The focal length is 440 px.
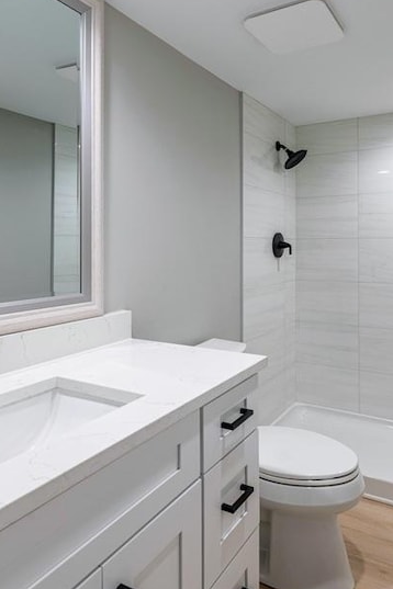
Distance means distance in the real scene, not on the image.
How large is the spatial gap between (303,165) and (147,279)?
1840mm

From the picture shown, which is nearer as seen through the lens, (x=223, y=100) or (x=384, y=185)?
(x=223, y=100)

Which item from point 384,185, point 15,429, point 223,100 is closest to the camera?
point 15,429

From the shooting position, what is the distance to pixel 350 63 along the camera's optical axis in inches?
77.2

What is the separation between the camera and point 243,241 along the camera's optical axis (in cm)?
247

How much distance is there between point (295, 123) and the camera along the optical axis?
9.89ft

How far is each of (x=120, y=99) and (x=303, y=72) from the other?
104cm

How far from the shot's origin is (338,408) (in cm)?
312

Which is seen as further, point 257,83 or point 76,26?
point 257,83

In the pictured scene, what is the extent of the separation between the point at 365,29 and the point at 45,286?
158 cm

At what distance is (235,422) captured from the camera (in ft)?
3.98

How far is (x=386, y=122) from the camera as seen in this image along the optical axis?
272 cm

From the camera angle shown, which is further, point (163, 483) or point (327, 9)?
point (327, 9)

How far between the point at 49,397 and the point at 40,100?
3.03ft

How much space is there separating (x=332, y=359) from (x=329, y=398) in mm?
280

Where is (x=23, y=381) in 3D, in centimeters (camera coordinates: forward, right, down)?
(123, -44, 21)

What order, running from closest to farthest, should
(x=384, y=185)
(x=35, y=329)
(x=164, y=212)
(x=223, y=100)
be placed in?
(x=35, y=329) → (x=164, y=212) → (x=223, y=100) → (x=384, y=185)

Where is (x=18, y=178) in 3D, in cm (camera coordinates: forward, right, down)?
(138, -54, -36)

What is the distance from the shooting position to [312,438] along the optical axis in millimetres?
1955

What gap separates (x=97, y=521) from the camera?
0.82 meters

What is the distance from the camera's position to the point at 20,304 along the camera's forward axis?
1364 mm

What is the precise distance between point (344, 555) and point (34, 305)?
57.9 inches

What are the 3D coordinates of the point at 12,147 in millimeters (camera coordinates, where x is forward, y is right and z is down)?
(1368, -550, -455)
